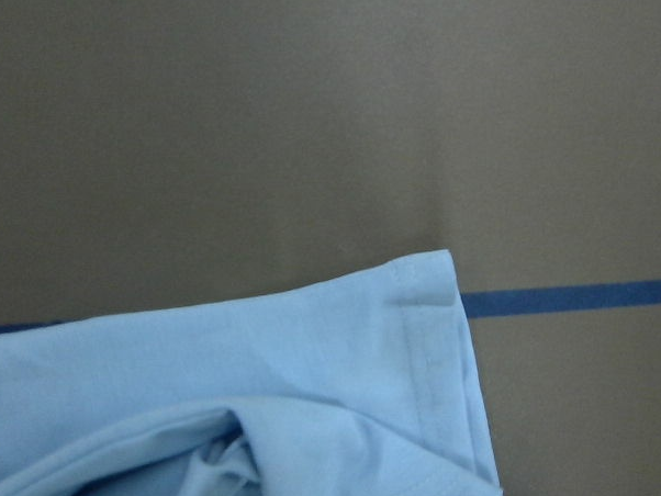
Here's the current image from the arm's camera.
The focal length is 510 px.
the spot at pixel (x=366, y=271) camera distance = 7.1 inches
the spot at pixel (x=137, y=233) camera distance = 7.0 inches
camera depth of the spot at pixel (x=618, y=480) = 8.0 inches
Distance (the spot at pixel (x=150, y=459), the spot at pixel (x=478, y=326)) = 4.9 inches
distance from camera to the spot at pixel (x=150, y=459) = 6.6 inches
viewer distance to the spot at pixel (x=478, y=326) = 7.6 inches
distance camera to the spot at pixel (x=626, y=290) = 7.8 inches
